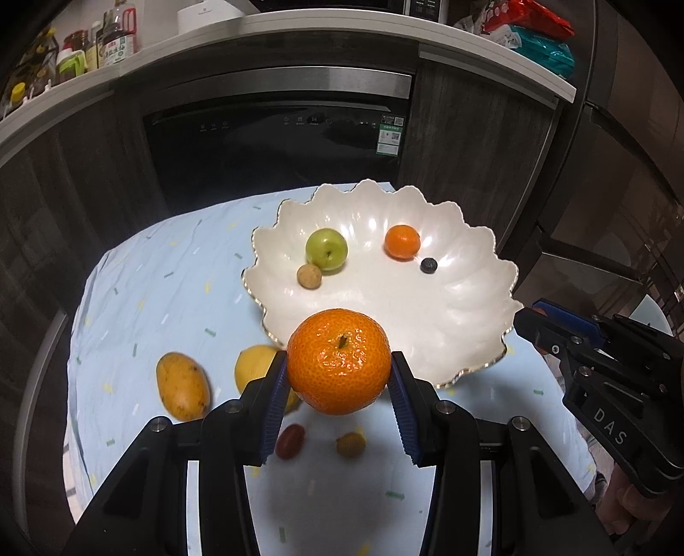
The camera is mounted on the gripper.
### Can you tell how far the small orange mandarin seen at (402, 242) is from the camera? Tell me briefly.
Looks like 0.310 m.

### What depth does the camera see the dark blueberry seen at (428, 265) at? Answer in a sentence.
It's 0.309 m away.

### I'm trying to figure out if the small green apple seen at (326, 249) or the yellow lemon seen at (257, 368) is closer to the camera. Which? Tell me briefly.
The yellow lemon, by the look of it.

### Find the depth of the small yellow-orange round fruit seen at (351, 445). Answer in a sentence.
It's about 0.179 m away.

